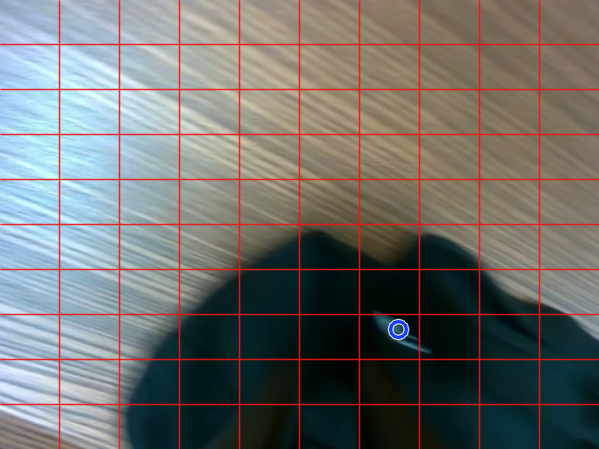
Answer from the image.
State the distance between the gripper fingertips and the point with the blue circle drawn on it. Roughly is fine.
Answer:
Something like 51 millimeters.
